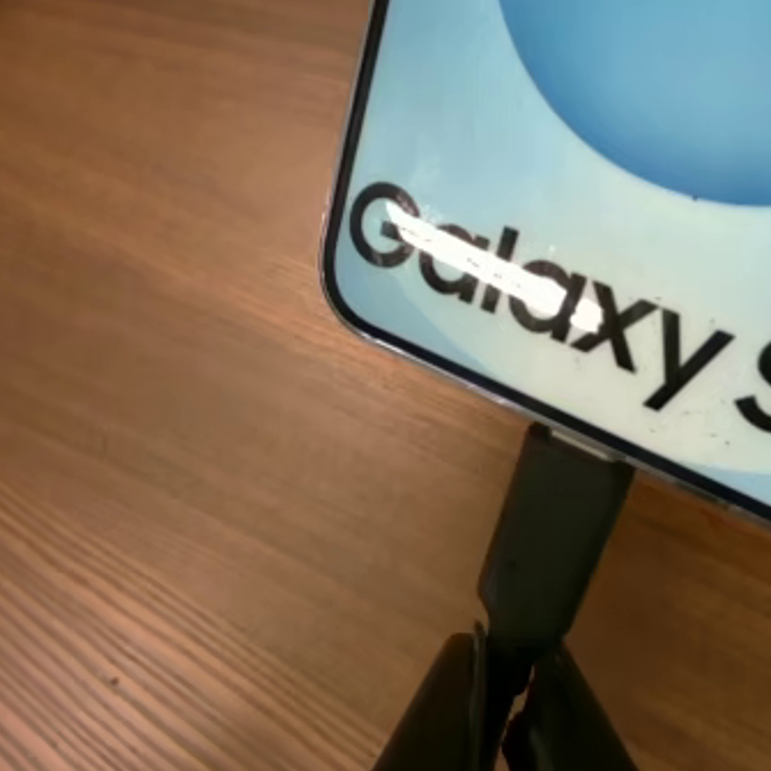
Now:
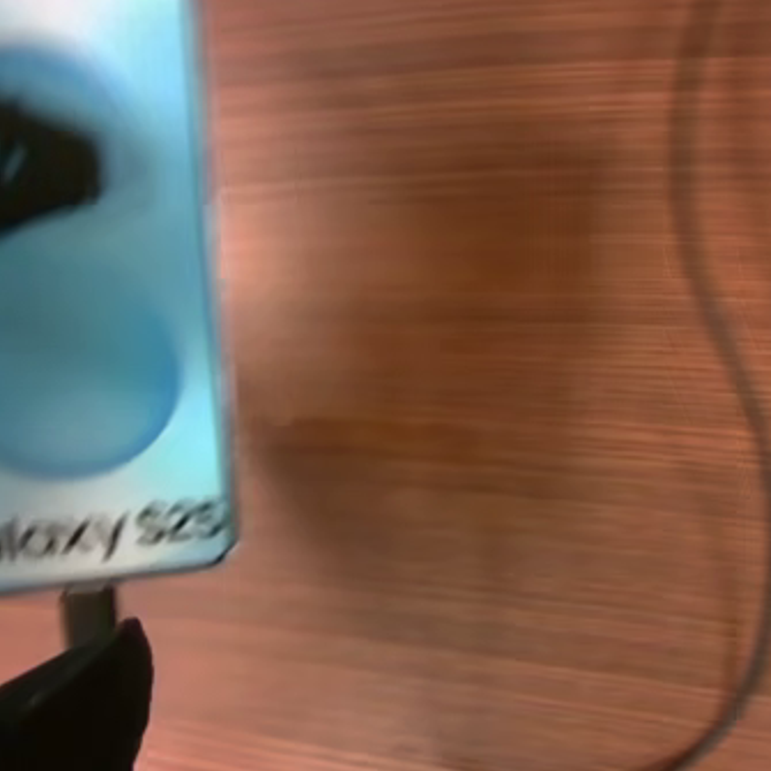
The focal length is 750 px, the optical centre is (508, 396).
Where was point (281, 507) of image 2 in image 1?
hidden
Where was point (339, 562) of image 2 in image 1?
[606, 635]
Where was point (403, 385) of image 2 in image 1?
hidden
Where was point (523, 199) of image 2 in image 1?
out of view
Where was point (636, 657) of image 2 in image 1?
out of view
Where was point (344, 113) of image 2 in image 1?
out of view
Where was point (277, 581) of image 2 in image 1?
hidden
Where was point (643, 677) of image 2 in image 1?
out of view
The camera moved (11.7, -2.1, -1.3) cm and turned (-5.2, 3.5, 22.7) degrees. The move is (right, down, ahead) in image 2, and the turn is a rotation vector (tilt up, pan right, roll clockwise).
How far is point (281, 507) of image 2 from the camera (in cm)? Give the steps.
In image 1: hidden, so can't triangulate
Depth by eye: about 31.3 cm
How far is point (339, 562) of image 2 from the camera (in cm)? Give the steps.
In image 1: (606, 635)
Lens distortion: small
Corrected for the turn = (606, 635) rotated by (5.2, -3.5, -22.7) degrees = (628, 517)
Shift in x = 628 - 339 = 289 px
Pixels from centre = 628 - 508 = 120 px
Depth = (focal length * move right - pixels from centre * move ahead) / shift = (750 * 11.7 - 120 * (-1.3)) / 289 = (8775 - (-156)) / 289 = 8931 / 289 = 30.9 cm
